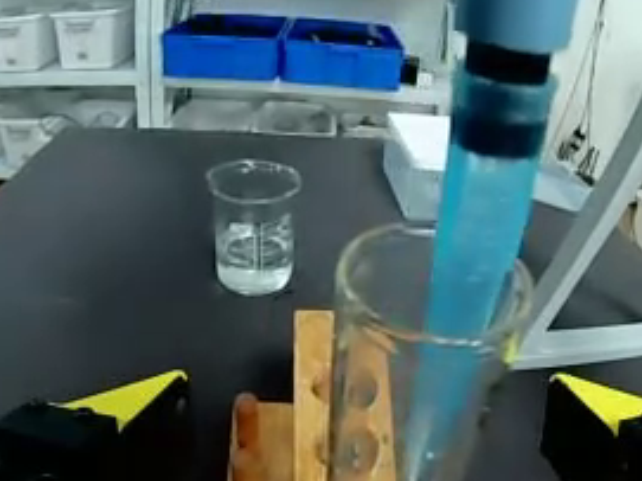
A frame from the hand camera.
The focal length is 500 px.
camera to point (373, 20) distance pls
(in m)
About 2.080 m.
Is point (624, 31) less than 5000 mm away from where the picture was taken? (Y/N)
Y.
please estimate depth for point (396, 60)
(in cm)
About 160.1 cm.
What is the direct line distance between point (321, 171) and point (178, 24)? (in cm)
About 156.9 cm.
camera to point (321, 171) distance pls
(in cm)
About 56.1 cm.
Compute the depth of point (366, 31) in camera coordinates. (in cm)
About 202.6 cm.
